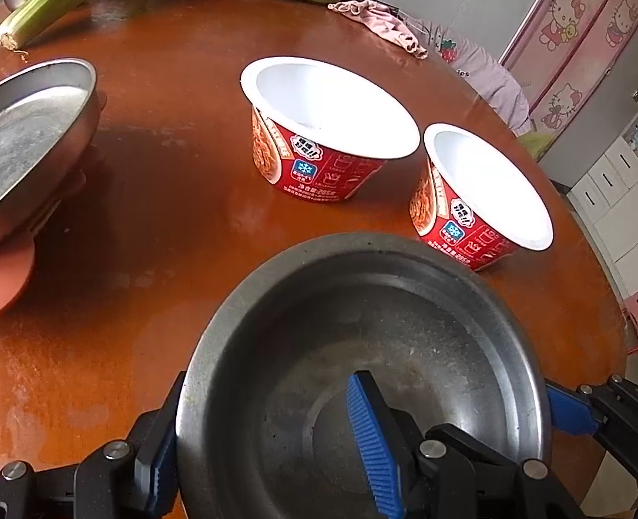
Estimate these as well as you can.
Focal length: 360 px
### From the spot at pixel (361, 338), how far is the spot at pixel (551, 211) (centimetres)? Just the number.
35.4

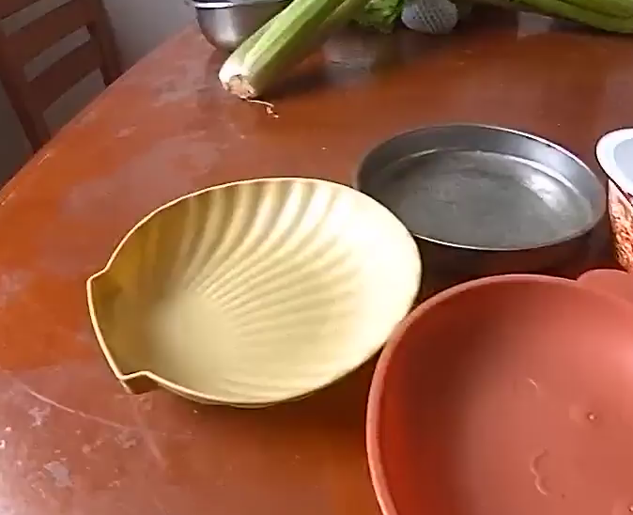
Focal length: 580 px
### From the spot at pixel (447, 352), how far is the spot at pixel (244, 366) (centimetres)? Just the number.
8.2

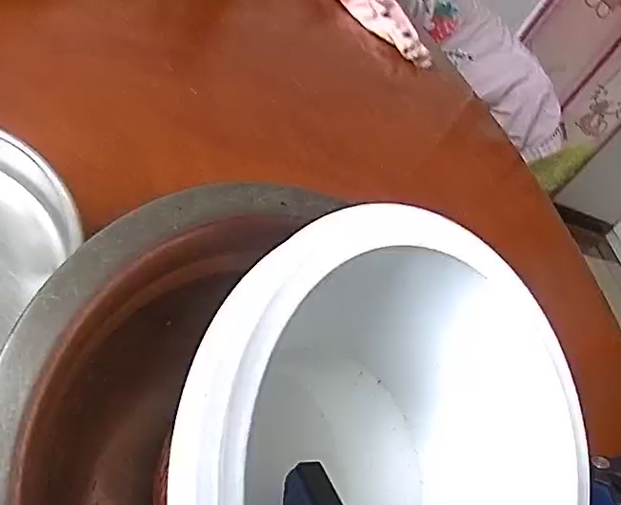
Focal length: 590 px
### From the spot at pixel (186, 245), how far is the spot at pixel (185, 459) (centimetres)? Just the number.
4.8

